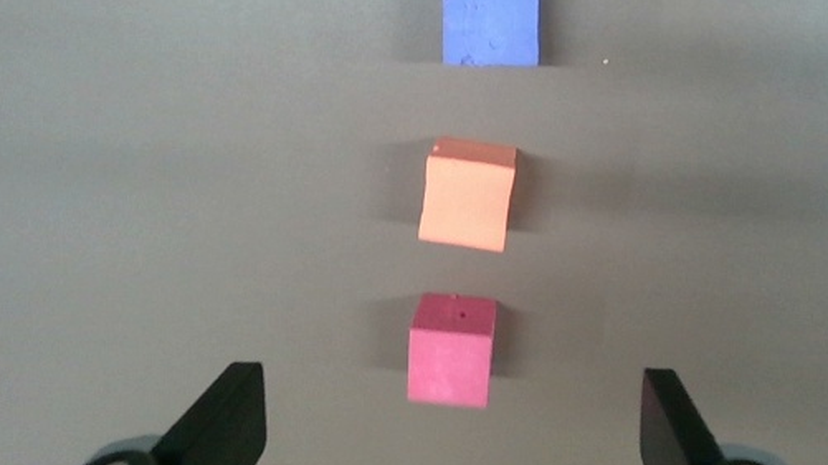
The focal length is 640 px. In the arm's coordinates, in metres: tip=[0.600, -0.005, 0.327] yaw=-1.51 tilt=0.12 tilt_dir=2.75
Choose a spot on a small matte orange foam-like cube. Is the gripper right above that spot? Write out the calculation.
Small matte orange foam-like cube: pixel (468, 172)
Spot straight below the gripper: (499, 177)
Offset right in the picture: about -0.021 m
Offset up in the picture: about 0.003 m
Picture right, in the arm's axes = (cos(yaw), sin(yaw)) = (cos(-1.51), sin(-1.51)) = (0.061, -0.998)
Picture up, in the arm's axes = (-sin(yaw), cos(yaw)) = (0.998, 0.061)
Move = offset right * picture right + offset up * picture up = -0.021 * (0.061, -0.998) + 0.003 * (0.998, 0.061) = (0.002, 0.021) m
New position = tip + move = (0.600, -0.005) + (0.002, 0.021) = (0.602, 0.016) m
Distance to move = sqrt(0.002^2 + 0.021^2) = 0.021 m
Lined up (within 0.02 m)? 0.021 >= 0.02, so no
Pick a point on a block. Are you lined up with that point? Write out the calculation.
Block: pixel (491, 7)
Spot straight below the gripper: (499, 177)
Offset right in the picture: about -0.002 m
Offset up in the picture: about 0.110 m
Picture right, in the arm's axes = (cos(yaw), sin(yaw)) = (cos(-1.51), sin(-1.51)) = (0.061, -0.998)
Picture up, in the arm's axes = (-sin(yaw), cos(yaw)) = (0.998, 0.061)
Move = offset right * picture right + offset up * picture up = -0.002 * (0.061, -0.998) + 0.110 * (0.998, 0.061) = (0.110, 0.009) m
New position = tip + move = (0.600, -0.005) + (0.110, 0.009) = (0.710, 0.004) m
Distance to move = sqrt(0.110^2 + 0.009^2) = 0.110 m
Lined up (within 0.02 m)? 0.110 >= 0.02, so no
